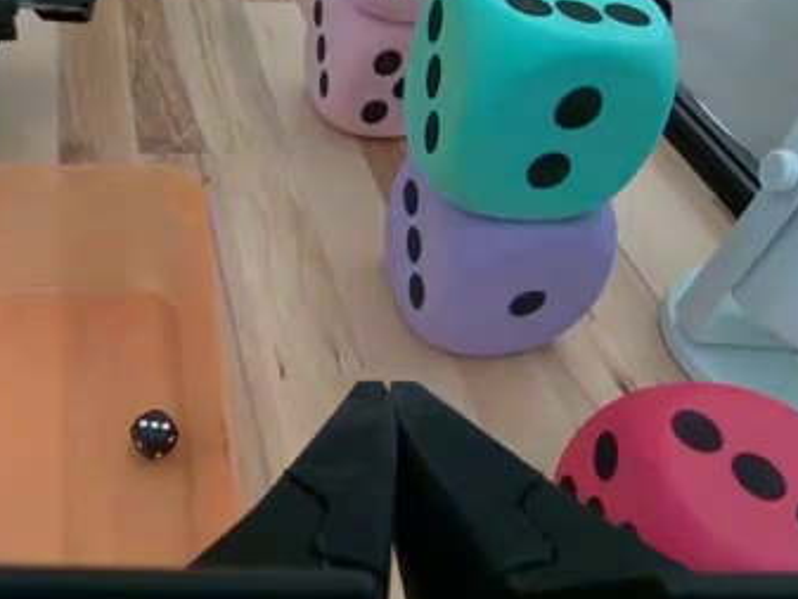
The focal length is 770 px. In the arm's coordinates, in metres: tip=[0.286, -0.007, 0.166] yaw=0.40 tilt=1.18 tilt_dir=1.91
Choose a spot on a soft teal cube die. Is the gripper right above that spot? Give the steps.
Soft teal cube die: pixel (541, 69)
Spot straight below the gripper: below the picture
Offset right in the picture ~ 0.069 m
Offset up in the picture ~ 0.172 m
Picture right, in the arm's axes = (cos(yaw), sin(yaw)) = (cos(0.40), sin(0.40)) = (0.921, 0.389)
Picture up, in the arm's axes = (-sin(yaw), cos(yaw)) = (-0.389, 0.921)
Move = offset right * picture right + offset up * picture up = 0.069 * (0.921, 0.389) + 0.172 * (-0.389, 0.921) = (-0.003, 0.185) m
Goal = tip + move = (0.286, -0.007) + (-0.003, 0.185) = (0.283, 0.178) m
Length of the move = sqrt((-0.003)**2 + 0.185**2) = 0.185 m
Lined up (within 0.02 m)? 0.185 >= 0.02, so no
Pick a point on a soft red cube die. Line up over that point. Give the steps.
Soft red cube die: pixel (721, 488)
Spot straight below the gripper: below the picture
Offset right in the picture ~ 0.130 m
Offset up in the picture ~ 0.062 m
Picture right, in the arm's axes = (cos(yaw), sin(yaw)) = (cos(0.40), sin(0.40)) = (0.921, 0.389)
Picture up, in the arm's axes = (-sin(yaw), cos(yaw)) = (-0.389, 0.921)
Move = offset right * picture right + offset up * picture up = 0.130 * (0.921, 0.389) + 0.062 * (-0.389, 0.921) = (0.096, 0.108) m
Goal = tip + move = (0.286, -0.007) + (0.096, 0.108) = (0.382, 0.101) m
Length of the move = sqrt(0.096**2 + 0.108**2) = 0.144 m
Already lined up (within 0.02 m)? 0.144 >= 0.02, so no
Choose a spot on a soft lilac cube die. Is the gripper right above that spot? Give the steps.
Soft lilac cube die: pixel (507, 275)
Spot straight below the gripper: below the picture
Offset right in the picture ~ 0.088 m
Offset up in the picture ~ 0.171 m
Picture right, in the arm's axes = (cos(yaw), sin(yaw)) = (cos(0.40), sin(0.40)) = (0.921, 0.389)
Picture up, in the arm's axes = (-sin(yaw), cos(yaw)) = (-0.389, 0.921)
Move = offset right * picture right + offset up * picture up = 0.088 * (0.921, 0.389) + 0.171 * (-0.389, 0.921) = (0.015, 0.192) m
Goal = tip + move = (0.286, -0.007) + (0.015, 0.192) = (0.301, 0.185) m
Length of the move = sqrt(0.015**2 + 0.192**2) = 0.193 m
Lined up (within 0.02 m)? 0.193 >= 0.02, so no
